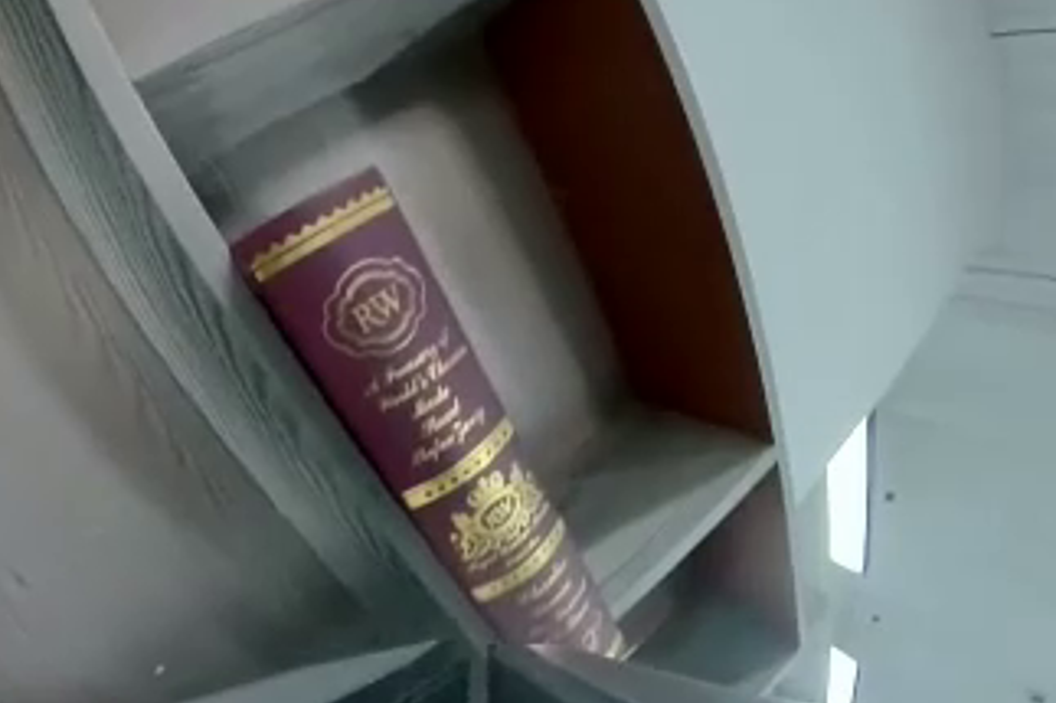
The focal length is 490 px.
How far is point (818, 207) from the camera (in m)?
0.486
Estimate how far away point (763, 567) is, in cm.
36.9
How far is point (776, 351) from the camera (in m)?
0.497
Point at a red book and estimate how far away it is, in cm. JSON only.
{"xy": [341, 273], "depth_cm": 11.8}
